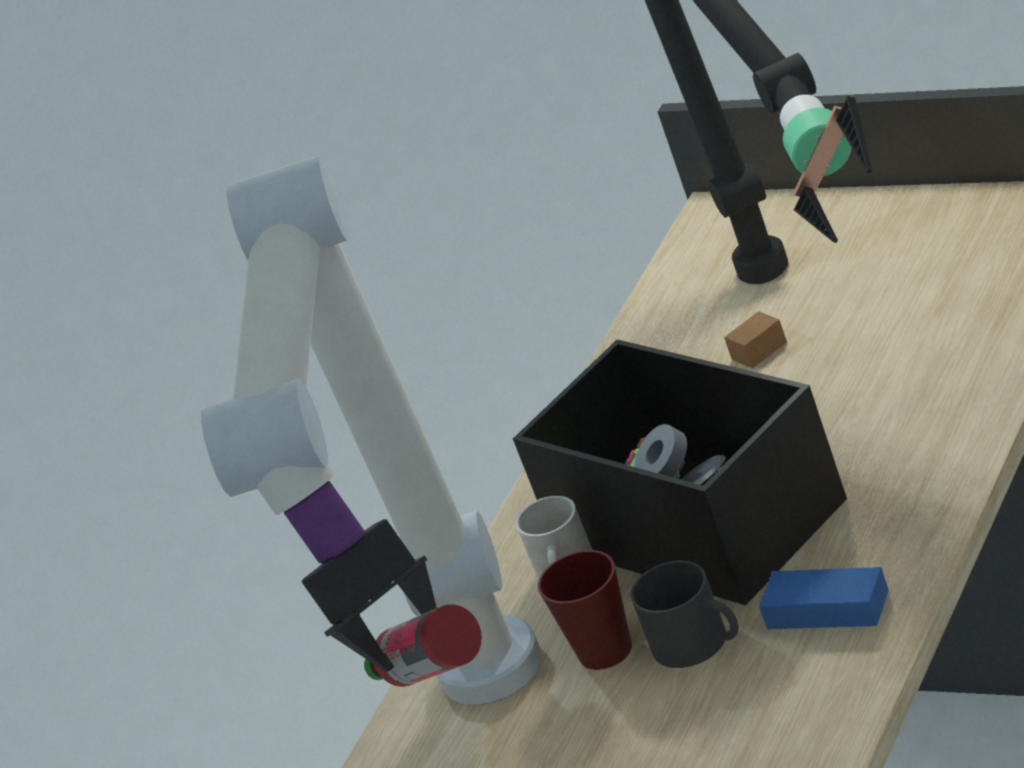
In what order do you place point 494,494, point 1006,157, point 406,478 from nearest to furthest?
1. point 406,478
2. point 1006,157
3. point 494,494

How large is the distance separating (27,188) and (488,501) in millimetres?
1955

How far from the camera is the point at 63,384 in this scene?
645.5 cm

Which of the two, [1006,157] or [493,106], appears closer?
[1006,157]

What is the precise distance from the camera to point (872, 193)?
4309 millimetres

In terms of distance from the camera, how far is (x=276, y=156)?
6.95 metres

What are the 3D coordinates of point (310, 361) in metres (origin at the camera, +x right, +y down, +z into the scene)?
(-0.387, -0.043, 6.228)

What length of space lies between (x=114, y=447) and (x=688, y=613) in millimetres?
2778

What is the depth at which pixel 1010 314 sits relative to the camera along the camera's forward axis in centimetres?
398.6

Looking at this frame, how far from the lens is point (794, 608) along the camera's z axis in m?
3.61

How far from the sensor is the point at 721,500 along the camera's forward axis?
142.69 inches

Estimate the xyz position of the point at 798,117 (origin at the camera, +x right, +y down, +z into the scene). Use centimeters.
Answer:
(32.8, -30.5, 370.9)

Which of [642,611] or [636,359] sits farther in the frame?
[636,359]

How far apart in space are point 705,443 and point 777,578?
0.976 ft

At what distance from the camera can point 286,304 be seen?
325.3 centimetres

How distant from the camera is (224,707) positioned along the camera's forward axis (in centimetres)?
542.7

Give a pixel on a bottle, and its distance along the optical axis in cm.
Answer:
[428,645], 316.7 cm

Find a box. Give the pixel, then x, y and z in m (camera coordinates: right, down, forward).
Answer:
(755, 339), at (0.305, -0.056, 4.056)

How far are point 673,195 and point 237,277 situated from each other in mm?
928
